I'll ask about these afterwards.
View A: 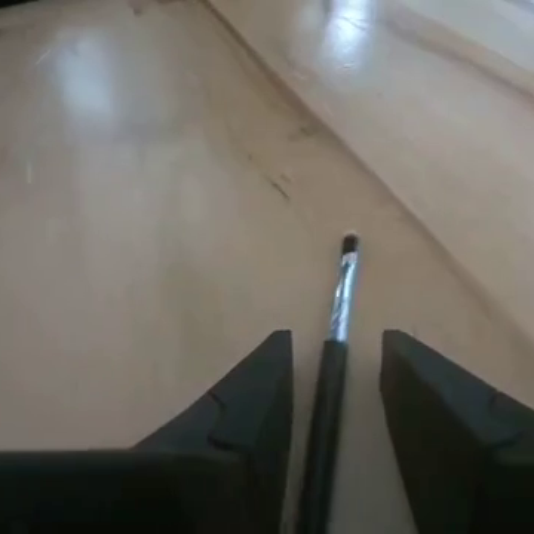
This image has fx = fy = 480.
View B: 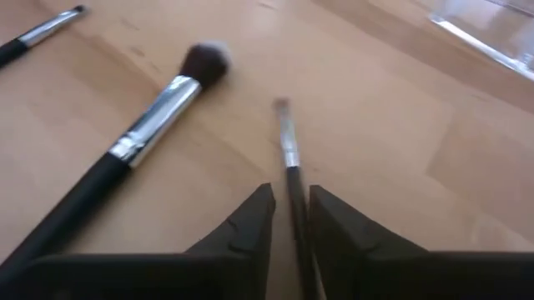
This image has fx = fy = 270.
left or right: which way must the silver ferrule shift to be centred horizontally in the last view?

right

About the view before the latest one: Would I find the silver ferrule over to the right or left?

right

